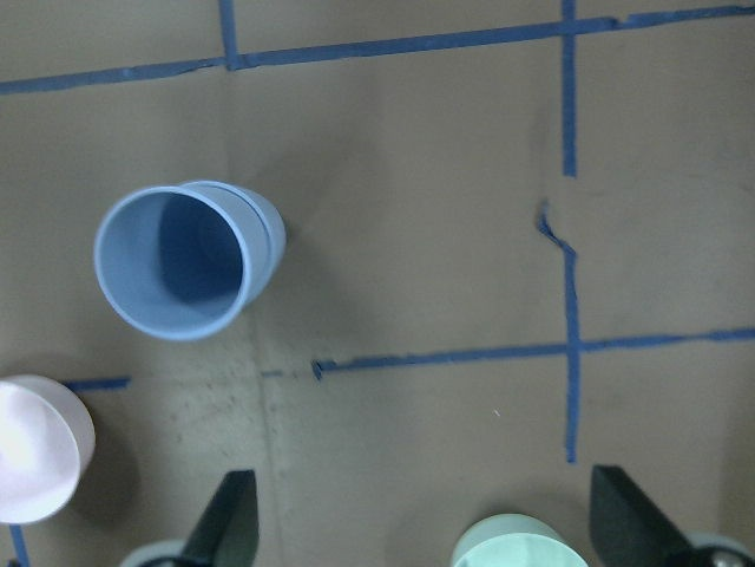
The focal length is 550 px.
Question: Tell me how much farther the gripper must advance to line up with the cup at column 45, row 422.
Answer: 28.5 cm

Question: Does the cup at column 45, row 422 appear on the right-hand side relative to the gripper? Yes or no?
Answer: no

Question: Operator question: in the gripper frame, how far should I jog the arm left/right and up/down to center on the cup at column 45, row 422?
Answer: left 29.1 cm, down 8.4 cm

